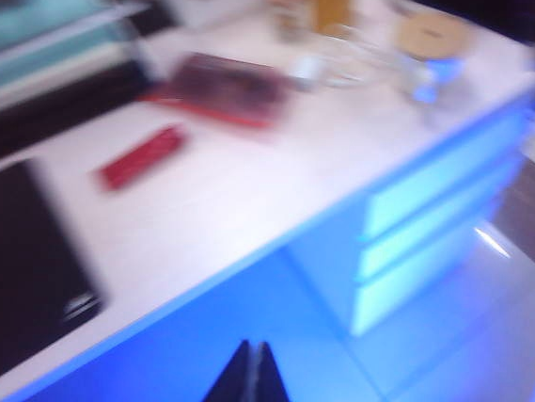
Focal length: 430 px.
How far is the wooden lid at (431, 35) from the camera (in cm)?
56.9
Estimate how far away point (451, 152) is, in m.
0.632
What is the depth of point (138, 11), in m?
0.780
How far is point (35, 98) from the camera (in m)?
0.587
